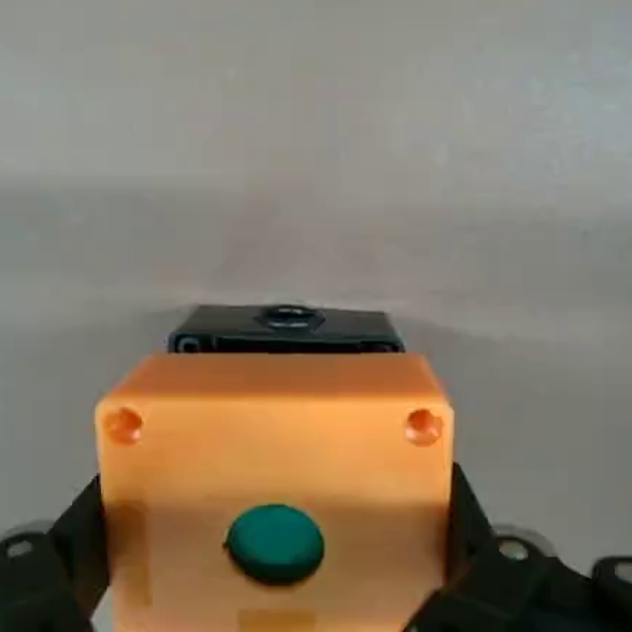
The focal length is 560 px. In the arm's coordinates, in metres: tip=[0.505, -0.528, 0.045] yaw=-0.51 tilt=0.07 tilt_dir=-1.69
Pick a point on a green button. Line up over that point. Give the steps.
Green button: pixel (277, 543)
Spot straight below the gripper: (287, 475)
Gap right in the image ≈ -0.001 m
Gap up in the image ≈ 0.004 m
Image right, in the arm's axes = (cos(yaw), sin(yaw)) = (cos(-0.51), sin(-0.51)) = (0.873, -0.488)
Image up, in the arm's axes = (-sin(yaw), cos(yaw)) = (0.488, 0.873)
Move = gap right × image right + gap up × image up = -0.001 × (0.873, -0.488) + 0.004 × (0.488, 0.873) = (0.001, 0.004) m
Target = tip + move = (0.505, -0.528) + (0.001, 0.004) = (0.506, -0.524) m
Length of the move = √(0.001² + 0.004²) = 0.004 m
Lined up already (within 0.02 m)? 0.004 < 0.02, so yes
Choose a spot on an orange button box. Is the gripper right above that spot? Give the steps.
Orange button box: pixel (271, 445)
Spot straight below the gripper: (287, 475)
Gap right in the image ≈ -0.001 m
Gap up in the image ≈ 0.027 m
Image right, in the arm's axes = (cos(yaw), sin(yaw)) = (cos(-0.51), sin(-0.51)) = (0.873, -0.488)
Image up, in the arm's axes = (-sin(yaw), cos(yaw)) = (0.488, 0.873)
Move = gap right × image right + gap up × image up = -0.001 × (0.873, -0.488) + 0.027 × (0.488, 0.873) = (0.012, 0.024) m
Target = tip + move = (0.505, -0.528) + (0.012, 0.024) = (0.517, -0.504) m
Length of the move = √(0.012² + 0.024²) = 0.027 m
Lined up (within 0.02 m)? 0.027 ≥ 0.02, so no
